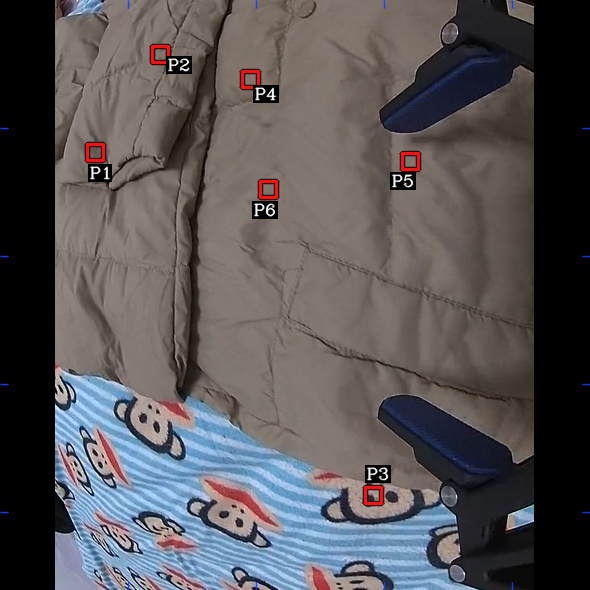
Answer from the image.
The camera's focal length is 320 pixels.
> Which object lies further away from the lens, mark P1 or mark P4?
mark P1
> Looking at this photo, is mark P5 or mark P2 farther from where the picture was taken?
mark P2
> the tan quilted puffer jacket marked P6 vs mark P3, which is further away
mark P3
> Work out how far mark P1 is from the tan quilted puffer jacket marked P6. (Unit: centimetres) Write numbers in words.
sixteen centimetres
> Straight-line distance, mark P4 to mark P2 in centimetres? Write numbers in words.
eight centimetres
